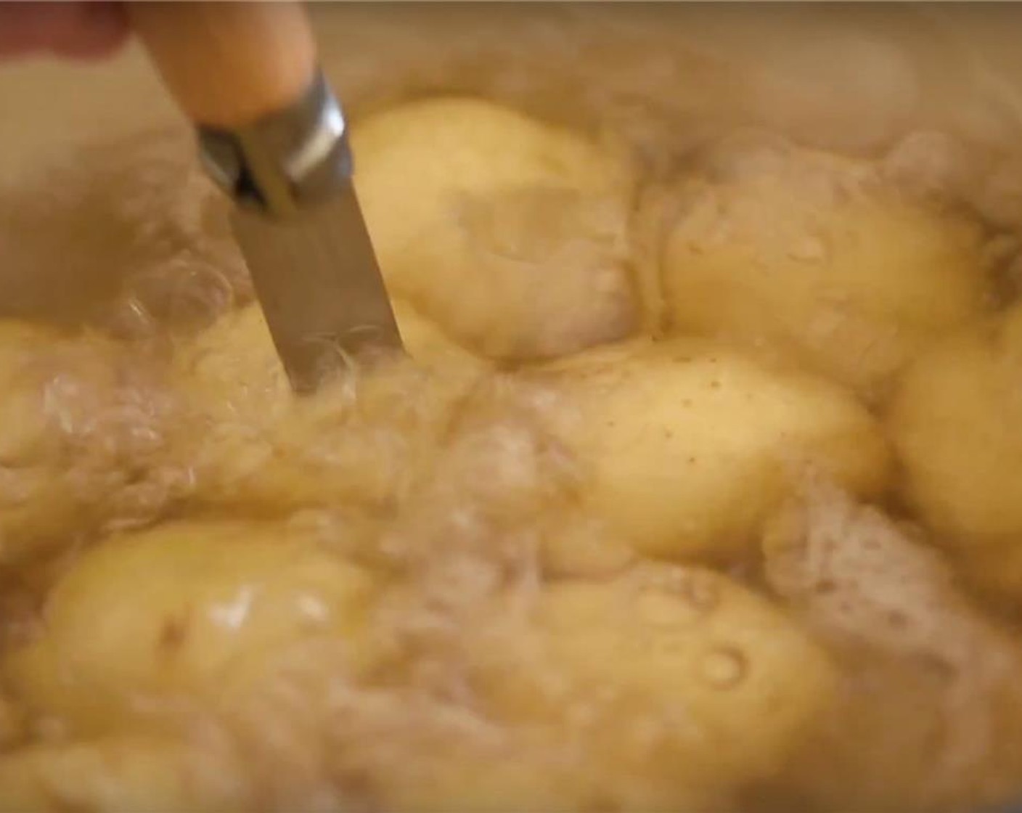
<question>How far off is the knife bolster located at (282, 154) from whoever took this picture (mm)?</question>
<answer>299</answer>
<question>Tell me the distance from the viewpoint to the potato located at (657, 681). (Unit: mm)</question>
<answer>326</answer>
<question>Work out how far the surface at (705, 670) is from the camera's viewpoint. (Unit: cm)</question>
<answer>32.5</answer>
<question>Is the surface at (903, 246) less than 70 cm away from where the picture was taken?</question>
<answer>yes</answer>
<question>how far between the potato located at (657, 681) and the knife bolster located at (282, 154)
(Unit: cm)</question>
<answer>10.3</answer>
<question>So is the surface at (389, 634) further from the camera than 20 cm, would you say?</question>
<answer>yes</answer>
